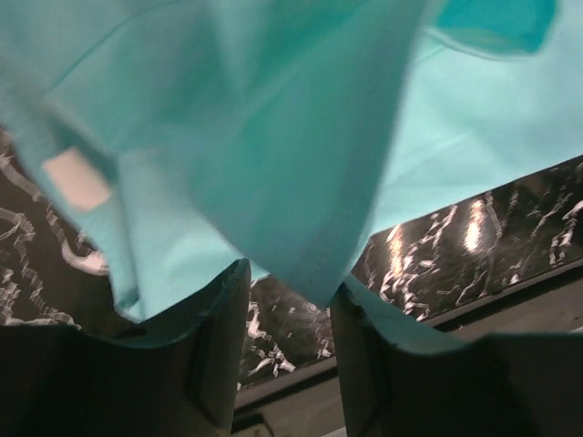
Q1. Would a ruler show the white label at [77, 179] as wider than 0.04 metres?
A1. No

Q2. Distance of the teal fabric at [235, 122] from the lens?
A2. 15.4 centimetres

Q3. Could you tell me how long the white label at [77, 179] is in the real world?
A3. 2.4 centimetres

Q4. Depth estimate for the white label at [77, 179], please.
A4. 14.0 centimetres

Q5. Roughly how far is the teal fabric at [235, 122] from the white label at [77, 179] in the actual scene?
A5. 6.8 centimetres

